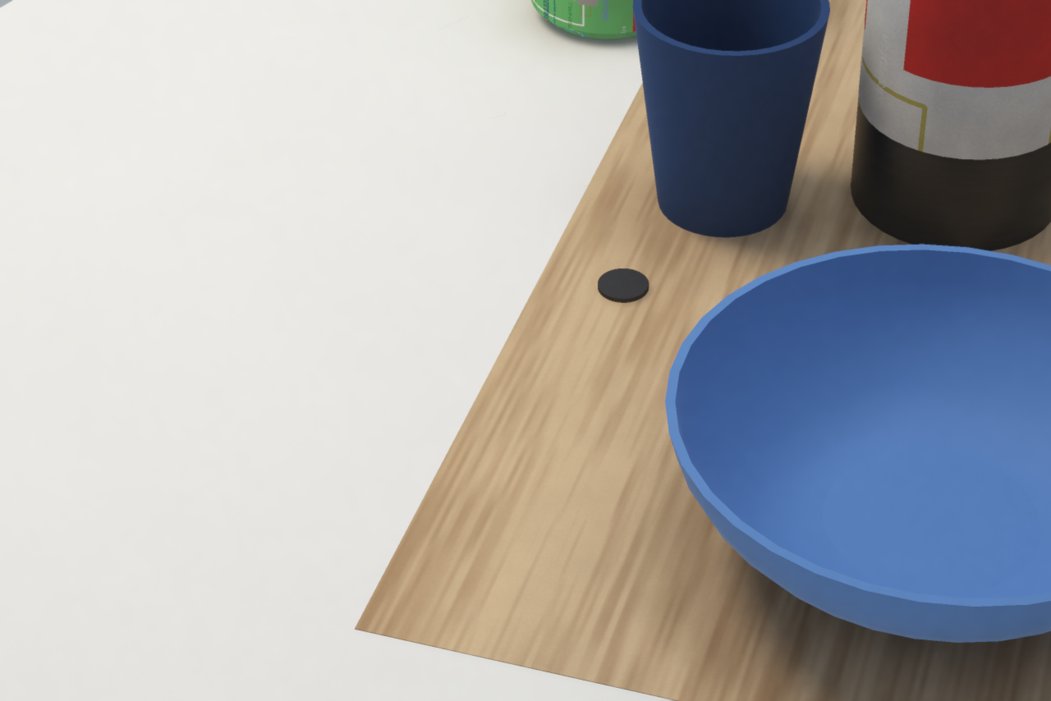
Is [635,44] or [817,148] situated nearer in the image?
[817,148]

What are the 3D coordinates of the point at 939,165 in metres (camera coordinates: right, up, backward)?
(0.145, 0.065, -0.786)

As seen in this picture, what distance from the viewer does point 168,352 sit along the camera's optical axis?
2.525 feet

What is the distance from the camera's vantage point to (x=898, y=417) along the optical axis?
2.382ft

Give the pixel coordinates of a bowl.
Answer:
[881,436]

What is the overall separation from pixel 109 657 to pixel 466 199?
254 mm

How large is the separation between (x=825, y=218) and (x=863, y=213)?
1.4cm

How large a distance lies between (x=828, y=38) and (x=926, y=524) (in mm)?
298

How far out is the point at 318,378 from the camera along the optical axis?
757 mm

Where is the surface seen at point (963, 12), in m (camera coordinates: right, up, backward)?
(0.146, 0.112, -0.747)

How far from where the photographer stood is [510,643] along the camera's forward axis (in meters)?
0.658

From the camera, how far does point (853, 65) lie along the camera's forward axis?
0.908m

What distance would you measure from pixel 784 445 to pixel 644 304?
96 mm

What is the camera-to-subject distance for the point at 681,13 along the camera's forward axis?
0.813m

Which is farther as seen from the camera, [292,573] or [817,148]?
[817,148]

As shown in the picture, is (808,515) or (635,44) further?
(635,44)

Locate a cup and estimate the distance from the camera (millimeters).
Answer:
(727,105), 772 millimeters

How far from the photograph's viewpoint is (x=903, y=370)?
0.731 m

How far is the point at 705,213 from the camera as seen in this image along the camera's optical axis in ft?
2.654
